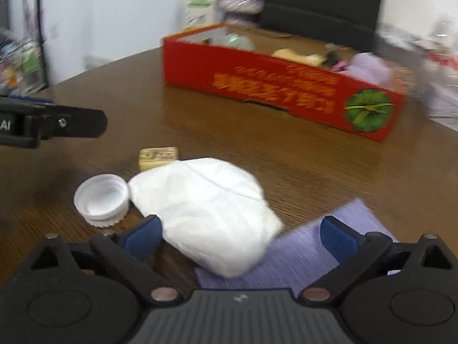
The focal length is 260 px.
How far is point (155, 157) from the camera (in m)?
0.21
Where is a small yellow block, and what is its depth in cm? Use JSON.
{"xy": [158, 157], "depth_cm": 20.6}
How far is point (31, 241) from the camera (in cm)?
13.4
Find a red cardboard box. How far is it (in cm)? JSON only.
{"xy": [276, 90], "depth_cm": 30.8}
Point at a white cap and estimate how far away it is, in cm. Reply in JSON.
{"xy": [102, 198], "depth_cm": 16.1}
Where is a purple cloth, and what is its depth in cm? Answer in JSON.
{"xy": [311, 251], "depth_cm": 15.9}
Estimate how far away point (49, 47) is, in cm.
120.9
